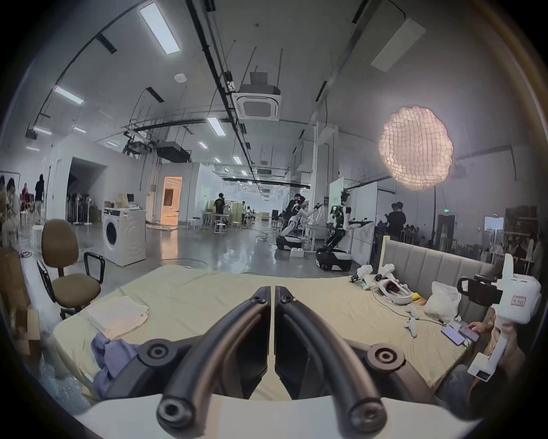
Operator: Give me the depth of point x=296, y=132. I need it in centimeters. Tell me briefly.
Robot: Relative to the camera, point x=296, y=132 sits at a depth of 695.4 centimeters.
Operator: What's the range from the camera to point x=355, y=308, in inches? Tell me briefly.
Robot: In this image, the depth of point x=355, y=308 is roughly 30.7 inches.
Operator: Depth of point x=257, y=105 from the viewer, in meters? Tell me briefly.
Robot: Along the camera's viewing axis, point x=257, y=105 is 2.927 meters out.
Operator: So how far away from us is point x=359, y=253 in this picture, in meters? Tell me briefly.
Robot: From the viewpoint of this photo, point x=359, y=253 is 3.234 meters away.
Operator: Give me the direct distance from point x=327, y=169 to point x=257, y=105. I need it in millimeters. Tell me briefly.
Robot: From point x=327, y=169 to point x=257, y=105 it is 4286 millimeters.
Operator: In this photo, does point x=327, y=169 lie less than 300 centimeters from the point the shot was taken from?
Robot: no
